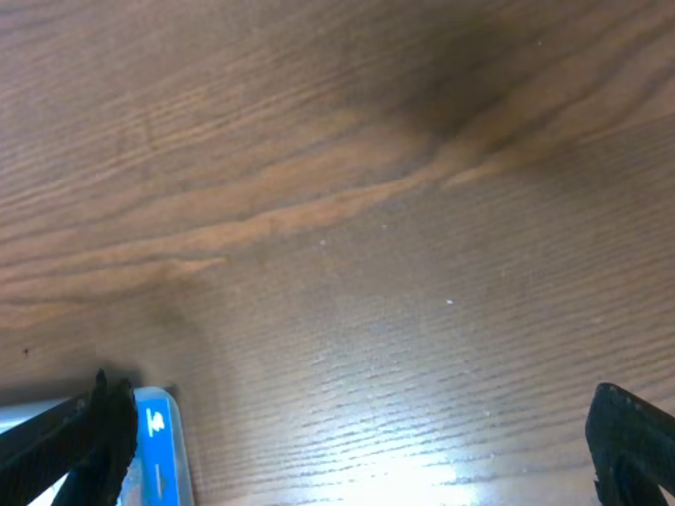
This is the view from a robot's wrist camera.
Question: From the camera's point of view, is the spot at pixel (582, 52) or the spot at pixel (191, 79) farther away? Reply in plain English.
Answer: Depth comparison of the spot at pixel (191, 79) and the spot at pixel (582, 52): the farther is the spot at pixel (191, 79).

Question: I'm trying to figure out how much farther back the spot at pixel (38, 113) is than the spot at pixel (374, 62). Any idea? Reply in plain English.
Answer: From the camera, the spot at pixel (38, 113) is more distant than the spot at pixel (374, 62) by 59mm.

Question: Camera distance of the spot at pixel (563, 51)? Reply in plain English.
Answer: From the viewpoint of this photo, the spot at pixel (563, 51) is 238mm away.

Question: Is the spot at pixel (186, 225) out past 400mm from the camera?
Answer: no

Question: Report the depth value at the spot at pixel (674, 243). Reply in plain English.
Answer: The z-distance from the camera to the spot at pixel (674, 243) is 223mm.

Question: Determine the distance from the spot at pixel (582, 52) to the spot at pixel (374, 62). Reply in plain English.
Answer: The vector from the spot at pixel (582, 52) to the spot at pixel (374, 62) has a length of 114mm.

Question: How far from the spot at pixel (674, 243) is the spot at pixel (186, 225)? Reply in plain English.
Answer: A string stretched from the spot at pixel (186, 225) to the spot at pixel (674, 243) would measure 277mm.

